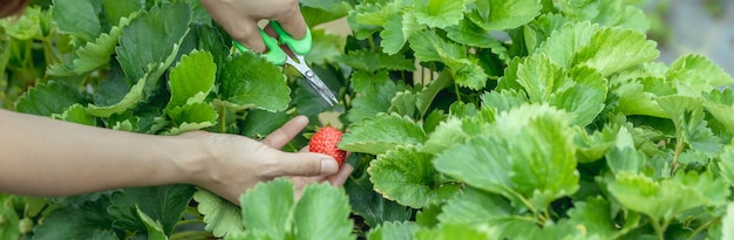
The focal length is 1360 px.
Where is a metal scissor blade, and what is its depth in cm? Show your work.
Pixel: (313, 80)
Edges: (289, 56), (335, 103)
Span in pixels = √((335 − 289)² + (103 − 56)²) = 66 px
Real span ≈ 7.0 cm
Distance = focal length × real span ÷ span in pixels = 1360 × 7.0 ÷ 66 = 144.2 cm
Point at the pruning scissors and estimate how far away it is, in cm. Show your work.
Pixel: (289, 60)
Edges: (258, 28), (337, 101)
Span in pixels = √((337 − 258)² + (101 − 28)²) = 108 px
Real span ≈ 11.4 cm
Distance = focal length × real span ÷ span in pixels = 1360 × 11.4 ÷ 108 = 143.6 cm
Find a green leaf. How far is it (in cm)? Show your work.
Pixel: (518, 157)
Edges: (434, 164), (573, 152)
Span in pixels = √((573 − 434)² + (164 − 152)²) = 140 px
Real span ≈ 11.1 cm
Distance = focal length × real span ÷ span in pixels = 1360 × 11.1 ÷ 140 = 107.8 cm
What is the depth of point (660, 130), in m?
1.307
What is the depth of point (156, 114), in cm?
134.6
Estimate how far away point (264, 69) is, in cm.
132.8
